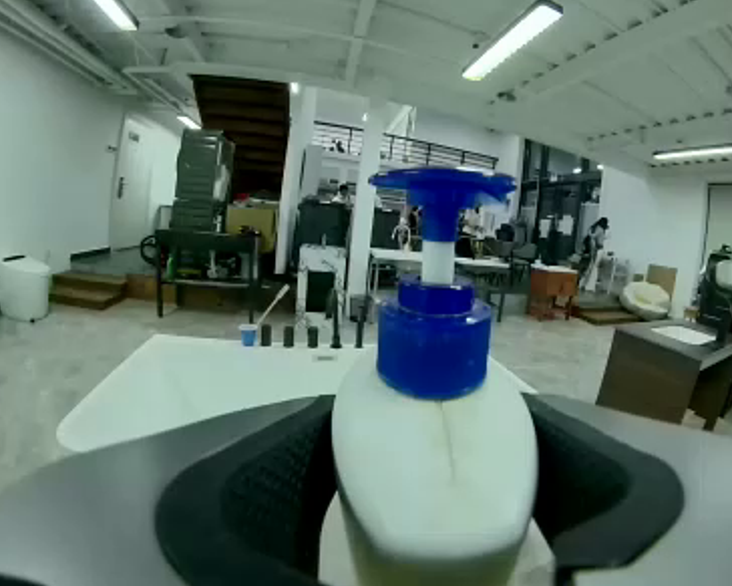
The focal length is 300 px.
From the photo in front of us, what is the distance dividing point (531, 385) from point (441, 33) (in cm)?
322.3

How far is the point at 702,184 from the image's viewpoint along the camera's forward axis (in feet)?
9.949

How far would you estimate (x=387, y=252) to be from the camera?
355.3 centimetres

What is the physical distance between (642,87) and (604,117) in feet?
3.137

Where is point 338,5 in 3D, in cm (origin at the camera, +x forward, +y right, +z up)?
(188.6, -33.5, 234.1)

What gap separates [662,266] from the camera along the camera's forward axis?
4.003 metres

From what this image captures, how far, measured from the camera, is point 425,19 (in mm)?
1901

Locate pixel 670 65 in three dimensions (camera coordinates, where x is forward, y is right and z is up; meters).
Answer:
(1.353, 2.582, 1.921)

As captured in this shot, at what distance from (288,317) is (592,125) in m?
4.682

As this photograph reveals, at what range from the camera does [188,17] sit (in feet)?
6.029

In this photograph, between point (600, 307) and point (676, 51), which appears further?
point (600, 307)

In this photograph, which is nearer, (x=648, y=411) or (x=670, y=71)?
(x=648, y=411)

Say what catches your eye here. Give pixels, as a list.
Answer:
- bottle [433, 462]

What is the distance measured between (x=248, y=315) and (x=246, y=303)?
461mm

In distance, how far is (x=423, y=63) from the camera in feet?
8.685

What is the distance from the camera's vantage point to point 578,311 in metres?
4.175

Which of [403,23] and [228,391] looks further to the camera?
[403,23]

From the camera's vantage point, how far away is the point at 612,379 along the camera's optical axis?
1.263m
